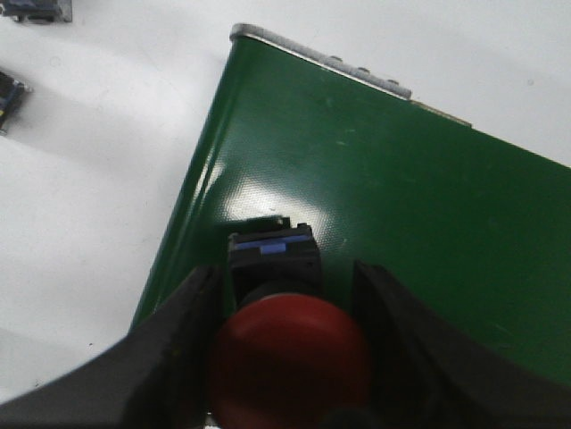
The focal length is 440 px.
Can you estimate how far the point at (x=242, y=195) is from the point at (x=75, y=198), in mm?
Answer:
Around 110 mm
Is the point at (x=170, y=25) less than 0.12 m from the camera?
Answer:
No
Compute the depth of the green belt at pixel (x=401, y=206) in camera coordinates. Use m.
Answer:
Around 0.19 m
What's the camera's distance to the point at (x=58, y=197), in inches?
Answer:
Around 9 in
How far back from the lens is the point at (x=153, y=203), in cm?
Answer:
Around 24 cm
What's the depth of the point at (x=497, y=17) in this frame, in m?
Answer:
Around 0.28 m
